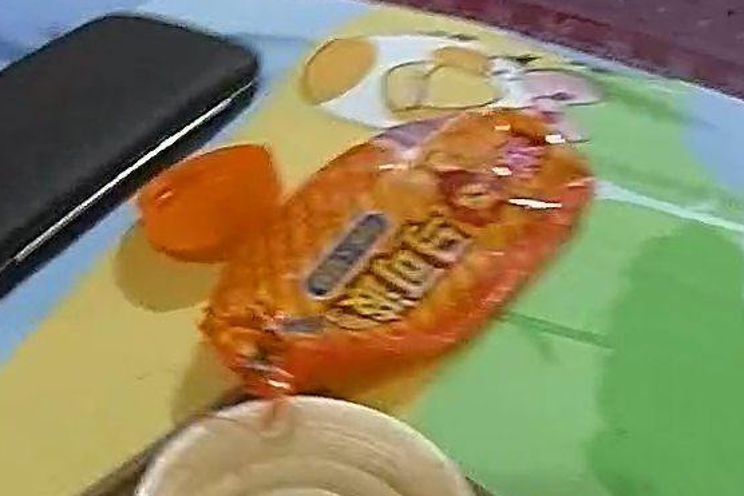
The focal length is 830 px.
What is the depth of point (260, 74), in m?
0.281
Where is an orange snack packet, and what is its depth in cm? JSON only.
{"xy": [403, 254], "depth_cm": 22.0}
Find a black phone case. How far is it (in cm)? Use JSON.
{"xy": [28, 161], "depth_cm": 22.3}
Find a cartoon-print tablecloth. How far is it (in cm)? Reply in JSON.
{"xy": [737, 361], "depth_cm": 20.9}
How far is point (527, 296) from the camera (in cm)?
22.1
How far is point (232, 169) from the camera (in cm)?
22.5
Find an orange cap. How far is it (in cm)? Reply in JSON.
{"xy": [202, 201], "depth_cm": 22.1}
